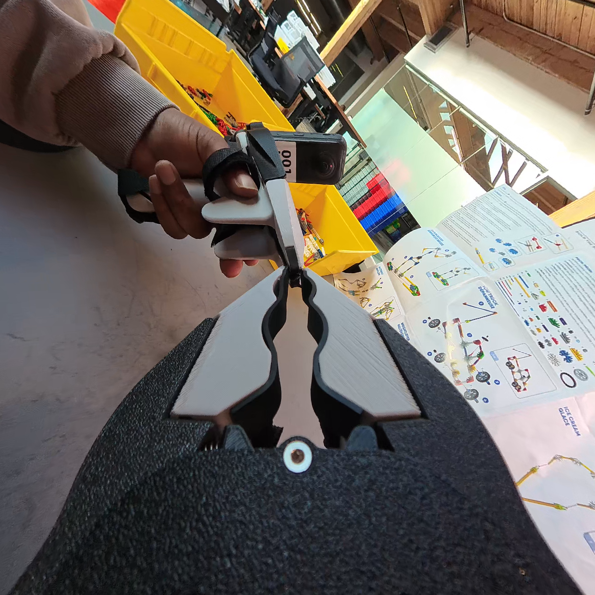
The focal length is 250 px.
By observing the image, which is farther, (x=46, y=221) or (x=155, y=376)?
(x=46, y=221)

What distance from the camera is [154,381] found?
0.236ft

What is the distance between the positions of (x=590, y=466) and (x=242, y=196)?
1.572 feet

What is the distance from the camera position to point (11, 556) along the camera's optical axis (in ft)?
0.35

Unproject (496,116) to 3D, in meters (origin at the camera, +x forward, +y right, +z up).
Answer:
(3.714, 2.958, 2.690)

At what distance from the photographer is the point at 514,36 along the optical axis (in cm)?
373.1

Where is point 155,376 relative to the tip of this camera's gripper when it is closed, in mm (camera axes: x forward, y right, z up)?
(-79, -42, -38)

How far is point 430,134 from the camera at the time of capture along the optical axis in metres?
4.54

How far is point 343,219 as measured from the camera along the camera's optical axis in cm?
59.3

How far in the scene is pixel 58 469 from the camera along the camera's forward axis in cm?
12.8

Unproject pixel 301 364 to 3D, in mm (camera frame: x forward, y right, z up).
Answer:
(318, 5, -85)

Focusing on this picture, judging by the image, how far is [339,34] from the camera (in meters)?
4.35

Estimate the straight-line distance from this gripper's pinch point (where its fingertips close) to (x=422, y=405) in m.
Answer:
0.10

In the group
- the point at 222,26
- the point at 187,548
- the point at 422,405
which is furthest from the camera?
the point at 222,26

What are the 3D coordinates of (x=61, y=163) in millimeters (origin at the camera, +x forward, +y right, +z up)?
(221, -209, 119)

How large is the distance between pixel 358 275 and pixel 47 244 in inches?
21.55

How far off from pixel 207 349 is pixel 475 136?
554.8 centimetres

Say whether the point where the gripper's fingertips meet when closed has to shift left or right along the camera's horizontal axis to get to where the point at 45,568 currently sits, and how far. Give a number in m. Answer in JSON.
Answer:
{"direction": "left", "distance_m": 0.042}

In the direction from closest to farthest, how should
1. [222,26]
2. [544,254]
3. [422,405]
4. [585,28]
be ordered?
[422,405], [544,254], [222,26], [585,28]

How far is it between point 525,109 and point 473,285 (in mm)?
4965

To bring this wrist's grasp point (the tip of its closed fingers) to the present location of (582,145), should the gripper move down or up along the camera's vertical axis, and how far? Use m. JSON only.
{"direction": "up", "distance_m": 1.825}

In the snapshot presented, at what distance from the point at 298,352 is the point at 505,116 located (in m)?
5.23

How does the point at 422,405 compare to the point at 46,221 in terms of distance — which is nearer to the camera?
the point at 422,405

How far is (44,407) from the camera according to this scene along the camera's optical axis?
13.6cm

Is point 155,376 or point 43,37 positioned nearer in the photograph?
point 155,376

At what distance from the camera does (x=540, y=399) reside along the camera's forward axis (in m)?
0.32

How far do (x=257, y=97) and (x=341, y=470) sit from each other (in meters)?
0.74
